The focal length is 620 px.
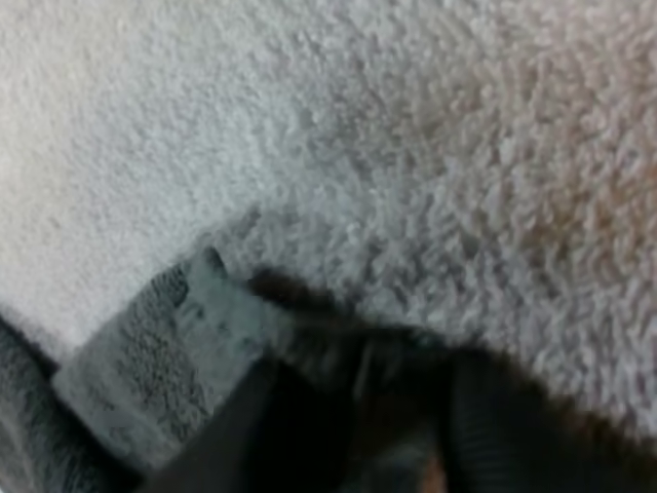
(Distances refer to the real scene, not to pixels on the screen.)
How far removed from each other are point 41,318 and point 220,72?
0.157m

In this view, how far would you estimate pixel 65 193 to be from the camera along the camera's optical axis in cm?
20.2

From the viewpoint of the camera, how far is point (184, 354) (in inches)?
5.91

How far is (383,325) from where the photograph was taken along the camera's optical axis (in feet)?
0.415

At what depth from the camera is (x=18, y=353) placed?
241mm

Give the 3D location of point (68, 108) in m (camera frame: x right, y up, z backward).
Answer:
(-0.078, 0.043, -0.184)

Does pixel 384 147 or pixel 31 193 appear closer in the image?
pixel 384 147

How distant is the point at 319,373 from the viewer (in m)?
0.110

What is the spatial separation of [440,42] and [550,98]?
0.020 m

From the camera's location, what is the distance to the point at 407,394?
4.21 inches

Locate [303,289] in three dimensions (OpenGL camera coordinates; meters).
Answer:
(-0.007, -0.007, -0.140)

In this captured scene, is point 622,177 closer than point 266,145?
Yes

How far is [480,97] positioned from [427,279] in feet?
0.114

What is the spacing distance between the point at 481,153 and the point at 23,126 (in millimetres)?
168

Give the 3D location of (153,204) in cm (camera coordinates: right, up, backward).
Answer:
(-4.9, 1.4, -17.0)

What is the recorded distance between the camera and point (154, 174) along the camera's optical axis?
16.5 cm

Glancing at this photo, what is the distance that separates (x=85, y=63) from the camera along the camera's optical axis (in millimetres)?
171

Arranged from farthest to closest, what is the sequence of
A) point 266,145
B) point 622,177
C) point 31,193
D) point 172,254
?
point 31,193 → point 172,254 → point 266,145 → point 622,177

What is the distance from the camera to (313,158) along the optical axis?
126 mm

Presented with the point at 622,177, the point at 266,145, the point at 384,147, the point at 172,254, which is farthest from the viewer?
the point at 172,254

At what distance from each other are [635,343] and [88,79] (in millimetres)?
150

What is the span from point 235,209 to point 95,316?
0.310ft
